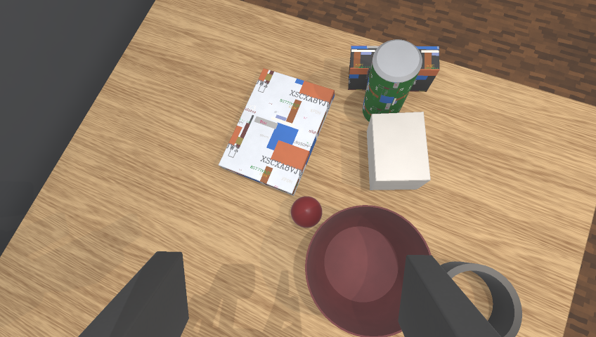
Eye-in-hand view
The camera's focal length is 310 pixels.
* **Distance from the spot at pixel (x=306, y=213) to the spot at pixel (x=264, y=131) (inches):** 5.5
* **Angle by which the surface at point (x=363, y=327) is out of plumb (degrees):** 3
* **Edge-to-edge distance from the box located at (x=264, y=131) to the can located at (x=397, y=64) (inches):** 1.8
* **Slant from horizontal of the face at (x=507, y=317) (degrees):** 90
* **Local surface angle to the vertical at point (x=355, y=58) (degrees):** 90
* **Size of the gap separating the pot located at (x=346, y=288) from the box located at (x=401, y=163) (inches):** 1.4
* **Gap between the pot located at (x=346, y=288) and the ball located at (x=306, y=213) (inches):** 0.7
